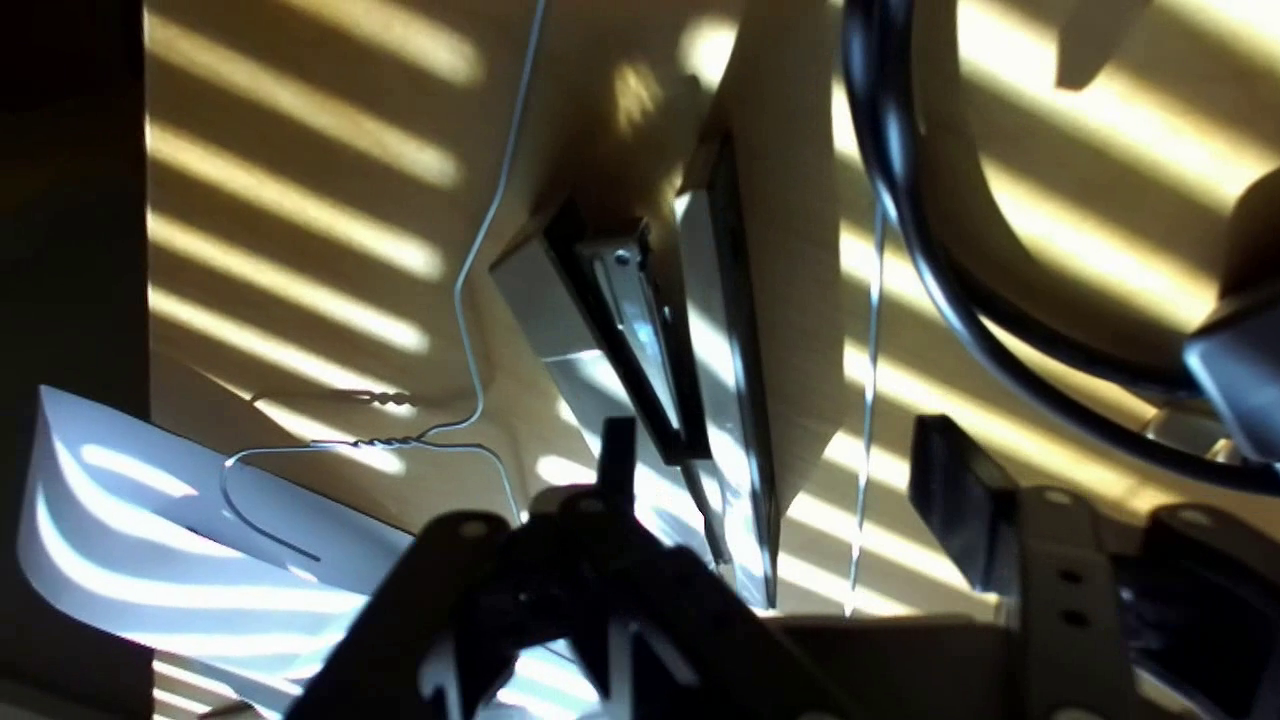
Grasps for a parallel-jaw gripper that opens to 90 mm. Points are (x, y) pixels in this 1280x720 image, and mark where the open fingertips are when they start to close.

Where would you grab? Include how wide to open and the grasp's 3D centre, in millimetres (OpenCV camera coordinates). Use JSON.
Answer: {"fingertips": [[560, 408], [795, 390]], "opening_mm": 74, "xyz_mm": [9, 11, 227]}

